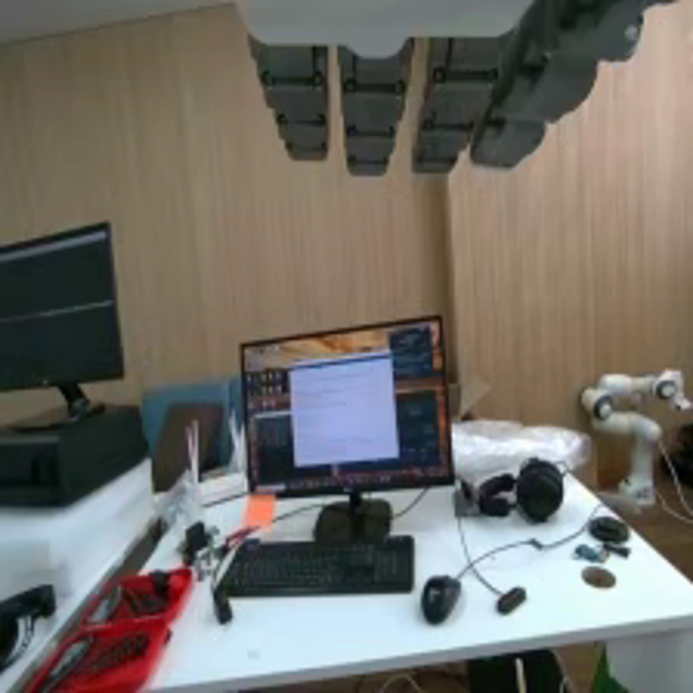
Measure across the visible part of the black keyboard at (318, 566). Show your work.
Real size ≈ 42.3 cm
Opposite edges: (229, 569), (412, 564)
Size in pixels = √((412 - 229)² + (569 - 564)²) = 183 px
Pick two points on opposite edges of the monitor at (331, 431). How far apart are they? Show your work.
Real size ≈ 51.3 cm
Opposite edges: (249, 437), (446, 423)
Size in pixels = √((446 - 249)² + (437 - 423)²) = 197 px
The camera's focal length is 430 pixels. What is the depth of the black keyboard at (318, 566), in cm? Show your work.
Distance = focal length × real size / size in pixels = 430 × 42.3 / 183 = 99.4 cm
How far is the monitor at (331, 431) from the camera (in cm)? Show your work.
Distance = focal length × real size / size in pixels = 430 × 51.3 / 197 = 112.0 cm
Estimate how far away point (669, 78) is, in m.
2.42
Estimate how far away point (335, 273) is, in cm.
268.4
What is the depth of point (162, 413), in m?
2.54
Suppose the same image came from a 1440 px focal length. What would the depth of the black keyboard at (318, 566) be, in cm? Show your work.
Distance = focal length × real size / size in pixels = 1440 × 42.3 / 183 = 332.9 cm
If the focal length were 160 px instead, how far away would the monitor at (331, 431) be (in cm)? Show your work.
Distance = focal length × real size / size in pixels = 160 × 51.3 / 197 = 41.7 cm
